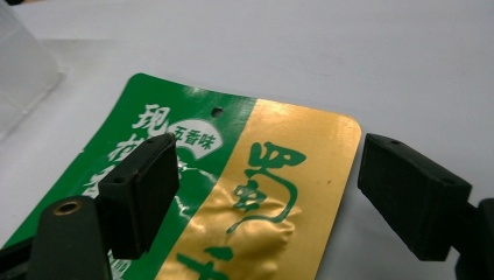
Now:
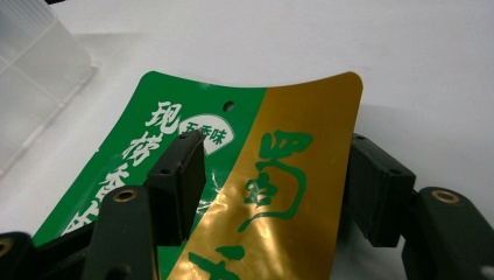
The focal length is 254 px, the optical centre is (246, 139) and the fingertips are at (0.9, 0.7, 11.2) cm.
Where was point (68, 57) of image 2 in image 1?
[33, 63]
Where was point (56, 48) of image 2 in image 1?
[21, 52]
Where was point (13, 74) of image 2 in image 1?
out of view
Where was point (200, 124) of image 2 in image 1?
[189, 128]
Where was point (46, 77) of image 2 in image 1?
[9, 83]
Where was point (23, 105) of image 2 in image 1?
out of view
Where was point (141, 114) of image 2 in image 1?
[128, 116]
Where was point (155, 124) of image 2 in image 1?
[143, 126]
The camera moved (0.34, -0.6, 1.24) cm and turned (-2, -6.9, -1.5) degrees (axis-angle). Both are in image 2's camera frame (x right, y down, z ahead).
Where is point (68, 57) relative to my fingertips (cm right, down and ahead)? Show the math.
In image 1: (33, 63)
Lens distortion: small
With the camera's turn undone = (33, 63) rotated by (2, 6.9, 1.5) degrees = (81, 55)
Disparity in x = 81 - 68 = 13 px
Pixels from centre = 81 - 246 = -165 px
Depth = (focal length * move right - pixels from centre * move ahead) / disparity = (254 * 0.34 - (-165) * 1.24) / 13 = (86.36 - (-204.6)) / 13 = 290.96 / 13 = 22.4 cm
Right of the camera: about -15.9 cm
Down from the camera: about -7.3 cm
From the fingertips = (right, down, depth) - fingertips = (-15.9, -7.3, 22.4) - (0.9, 0.7, 11.2) = (-16.8, -8.0, 11.2) cm
Between the fingers? no
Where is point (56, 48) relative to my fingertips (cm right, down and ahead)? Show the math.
In image 1: (21, 52)
Lens distortion: small
With the camera's turn undone = (21, 52) rotated by (2, 6.9, 1.5) degrees = (70, 45)
Disparity in x = 70 - 56 = 14 px
Pixels from centre = 70 - 246 = -176 px
Depth = (focal length * move right - pixels from centre * move ahead) / disparity = (254 * 0.34 - (-176) * 1.24) / 14 = (86.36 - (-218.24)) / 14 = 304.6 / 14 = 21.8 cm
Right of the camera: about -16.5 cm
Down from the camera: about -7.9 cm
From the fingertips = (right, down, depth) - fingertips = (-16.5, -7.9, 21.8) - (0.9, 0.7, 11.2) = (-17.4, -8.6, 10.6) cm
Between the fingers? no
